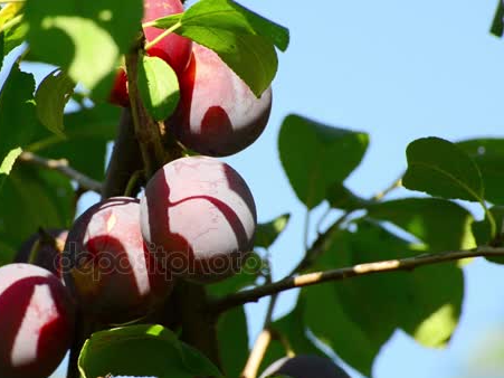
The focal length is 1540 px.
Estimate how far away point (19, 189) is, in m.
0.79
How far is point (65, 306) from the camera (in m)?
0.61
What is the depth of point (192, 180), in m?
0.55
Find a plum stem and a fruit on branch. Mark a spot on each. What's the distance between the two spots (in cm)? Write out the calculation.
Plum stem: pixel (162, 36), depth ≈ 53.4 cm
Fruit on branch: pixel (199, 218), depth ≈ 55.4 cm
Gap in the image plane ≈ 6.5 cm
Depth gap = 55.4 - 53.4 = 2.0 cm
Distance = √(gap in the image plane² + depth gap²) = √(6.5² + 2.0²) = 6.8 cm
